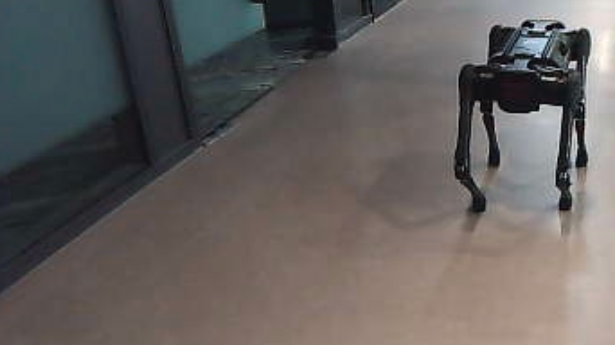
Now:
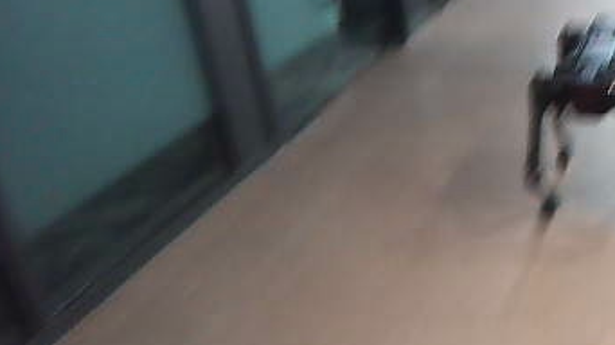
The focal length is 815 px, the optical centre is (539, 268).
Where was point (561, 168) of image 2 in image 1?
[491, 166]
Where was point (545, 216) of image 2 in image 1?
[474, 214]
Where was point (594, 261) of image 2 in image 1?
[523, 256]
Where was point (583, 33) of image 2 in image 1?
[515, 29]
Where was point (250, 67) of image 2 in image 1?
[169, 61]
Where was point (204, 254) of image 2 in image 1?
[112, 248]
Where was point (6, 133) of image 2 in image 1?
out of view
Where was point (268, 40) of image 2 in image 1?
[189, 36]
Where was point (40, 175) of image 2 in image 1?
out of view
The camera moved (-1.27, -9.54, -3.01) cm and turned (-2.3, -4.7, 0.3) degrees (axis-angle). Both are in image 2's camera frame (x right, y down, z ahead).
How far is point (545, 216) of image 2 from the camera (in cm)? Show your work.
Same point in image 1: (474, 214)
Lens distortion: small
With the camera's turn undone = (474, 214) rotated by (2.3, 4.7, -0.3) degrees = (541, 181)
Disparity in y = 181 - 216 = -35 px
Pixels from centre = 181 - 268 = -87 px
Depth = (focal length * move down - pixels from centre * move ahead) / disparity = (815 * (-9.54) - (-87) * (-3.01)) / (-35) = (-7775.1 - 261.87) / (-35) = -8036.97 / (-35) = 229.6 cm
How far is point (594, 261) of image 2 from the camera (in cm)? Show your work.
Same point in image 1: (523, 256)
Lens distortion: small
With the camera's turn undone = (523, 256) rotated by (2.3, 4.7, -0.3) degrees = (590, 223)
Disparity in y = 223 - 261 = -38 px
Pixels from centre = 223 - 268 = -45 px
Depth = (focal length * move down - pixels from centre * move ahead) / disparity = (815 * (-9.54) - (-45) * (-3.01)) / (-38) = (-7775.1 - 135.45) / (-38) = -7910.55 / (-38) = 208.2 cm
